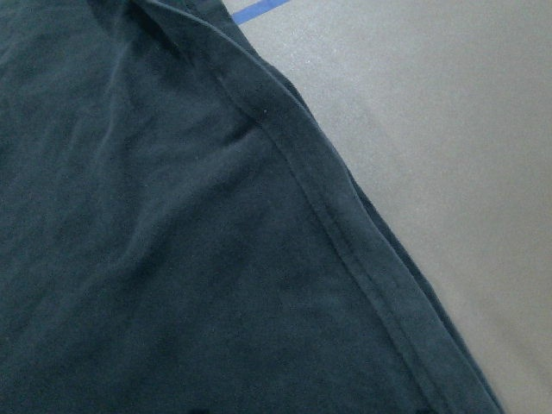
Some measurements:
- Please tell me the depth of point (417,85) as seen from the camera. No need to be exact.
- 21 cm
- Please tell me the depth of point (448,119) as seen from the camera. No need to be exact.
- 20 cm
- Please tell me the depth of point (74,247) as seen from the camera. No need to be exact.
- 20 cm
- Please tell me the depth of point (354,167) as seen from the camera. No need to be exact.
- 20 cm
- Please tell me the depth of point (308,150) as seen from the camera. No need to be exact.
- 20 cm
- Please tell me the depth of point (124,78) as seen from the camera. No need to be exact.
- 24 cm
